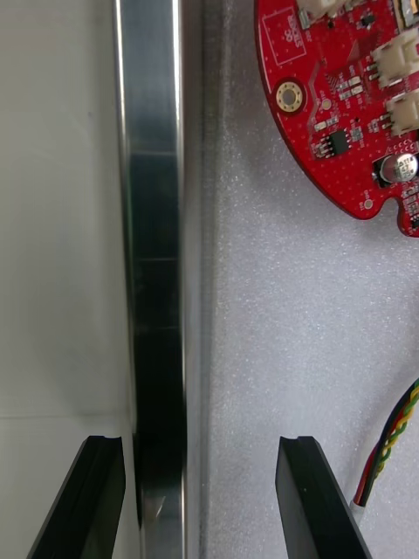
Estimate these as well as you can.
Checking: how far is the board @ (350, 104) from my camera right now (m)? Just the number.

0.075

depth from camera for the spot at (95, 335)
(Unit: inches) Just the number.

4.1

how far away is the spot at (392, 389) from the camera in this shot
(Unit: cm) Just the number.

11.1

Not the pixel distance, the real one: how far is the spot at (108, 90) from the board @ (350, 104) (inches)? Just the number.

2.3

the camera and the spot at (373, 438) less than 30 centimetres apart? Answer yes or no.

yes

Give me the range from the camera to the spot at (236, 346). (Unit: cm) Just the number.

10.1

